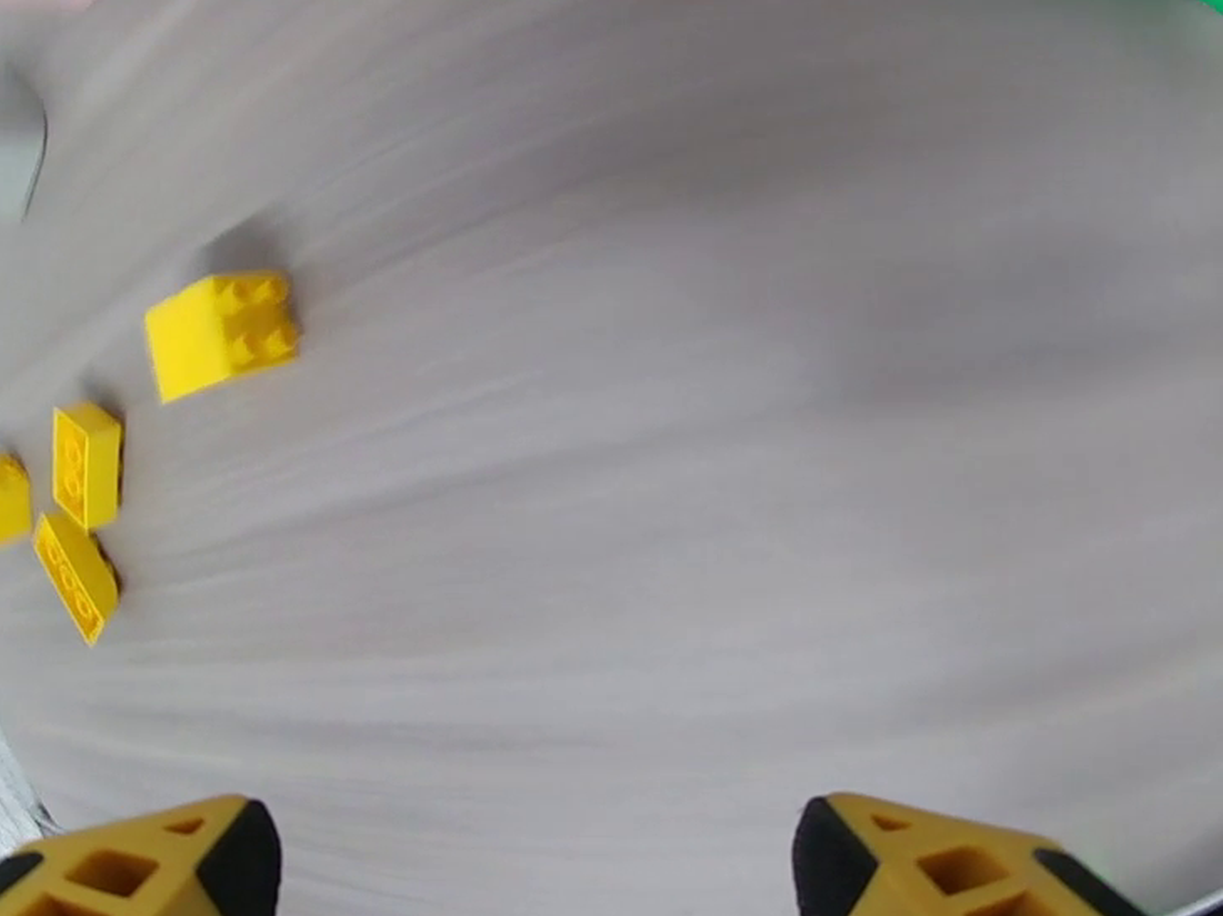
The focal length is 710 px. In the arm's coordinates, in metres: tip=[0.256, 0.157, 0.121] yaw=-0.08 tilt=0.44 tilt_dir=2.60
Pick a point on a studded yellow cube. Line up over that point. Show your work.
Studded yellow cube: pixel (0, 489)
Spot straight below the gripper: (715, 571)
Offset right in the picture ≈ -0.368 m
Offset up in the picture ≈ -0.005 m (measured in the arm's xy plane; from this camera angle, the point appears above the landing spot)
Picture right, in the arm's axes = (cos(yaw), sin(yaw)) = (cos(-0.08), sin(-0.08)) = (0.997, -0.080)
Picture up, in the arm's axes = (-sin(yaw), cos(yaw)) = (0.080, 0.997)
Move = offset right × picture right + offset up × picture up = -0.368 × (0.997, -0.080) + (-0.005) × (0.080, 0.997) = (-0.367, 0.024) m
Target = tip + move = (0.256, 0.157) + (-0.367, 0.024) = (-0.111, 0.181) m
Length of the move = √((-0.367)² + 0.024²) = 0.368 m
Lined up to begin with (within 0.02 m)? 0.368 ≥ 0.02, so no
